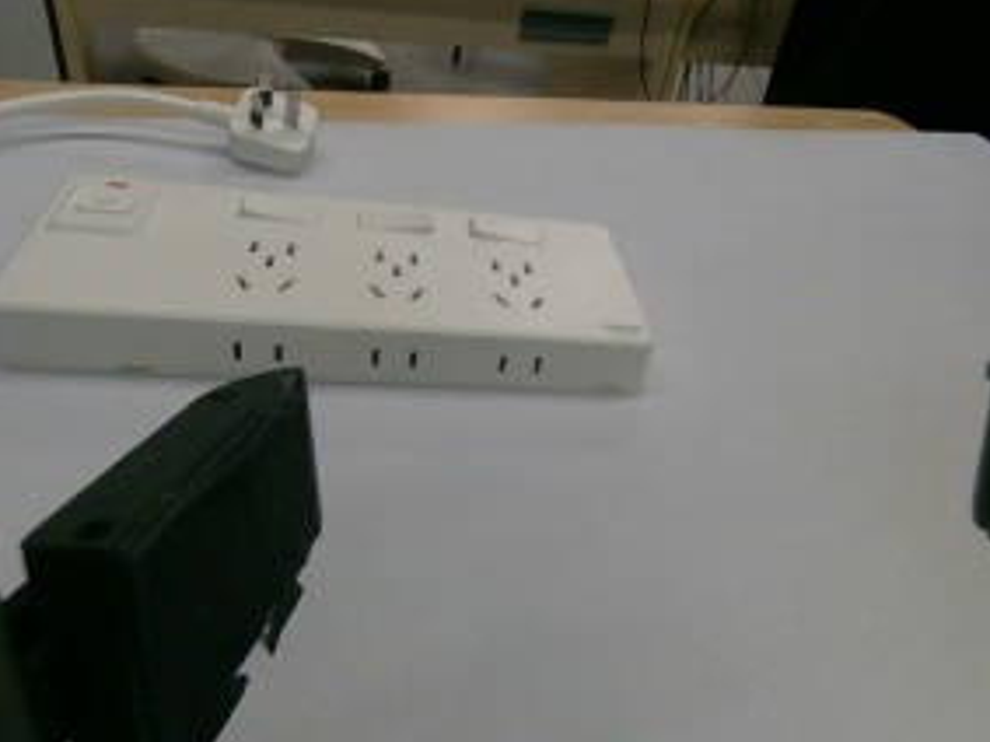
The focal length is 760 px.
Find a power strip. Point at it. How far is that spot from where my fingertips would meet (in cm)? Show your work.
Where the fingertips would meet: at (632, 404), depth ~ 11.4 cm
Power strip: at (166, 278), depth ~ 24.9 cm
Forward = object depth - fingertip depth = 24.9 - 11.4 = 13.5 cm
Right of the fingertips ~ -14.2 cm
Down from the fingertips ~ -3.2 cm
Total distance = sqrt(forward**2 + right**2 + down**2) = sqrt(13.5**2 + (-14.2)**2 + (-3.2)**2) = 19.9 cm
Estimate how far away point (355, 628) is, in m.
0.195
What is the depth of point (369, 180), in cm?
38.2
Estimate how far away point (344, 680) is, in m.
0.183
